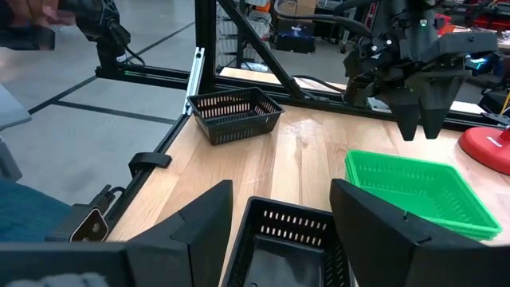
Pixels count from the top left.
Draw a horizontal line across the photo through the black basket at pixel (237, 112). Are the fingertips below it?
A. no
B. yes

B

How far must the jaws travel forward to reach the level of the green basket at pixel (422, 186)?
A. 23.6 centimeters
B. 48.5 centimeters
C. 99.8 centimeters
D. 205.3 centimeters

A

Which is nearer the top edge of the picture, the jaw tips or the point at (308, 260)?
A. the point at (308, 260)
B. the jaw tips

B

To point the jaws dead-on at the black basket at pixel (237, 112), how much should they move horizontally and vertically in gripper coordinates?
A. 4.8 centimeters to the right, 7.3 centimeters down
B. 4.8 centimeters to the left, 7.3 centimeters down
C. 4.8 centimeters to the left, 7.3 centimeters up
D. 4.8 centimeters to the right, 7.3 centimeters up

B

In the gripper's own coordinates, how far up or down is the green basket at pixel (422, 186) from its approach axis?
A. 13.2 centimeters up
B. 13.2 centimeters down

B

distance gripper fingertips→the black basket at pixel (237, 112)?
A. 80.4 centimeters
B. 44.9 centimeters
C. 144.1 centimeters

B

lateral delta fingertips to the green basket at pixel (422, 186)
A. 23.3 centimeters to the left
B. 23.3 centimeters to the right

B

